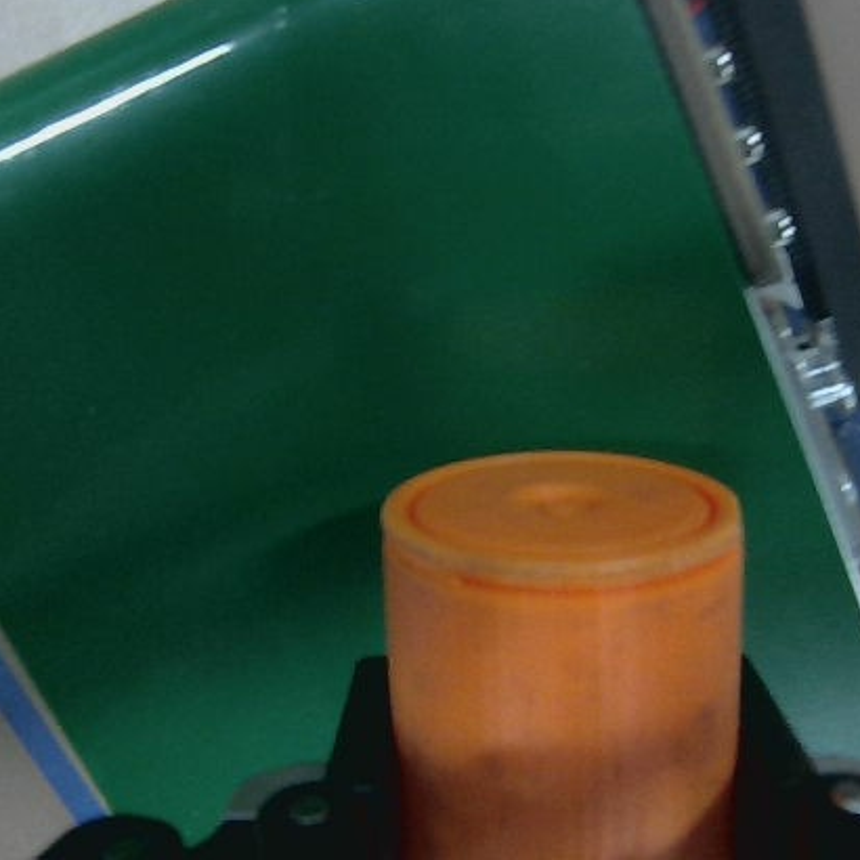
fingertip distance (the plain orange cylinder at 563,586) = 0.055 m.
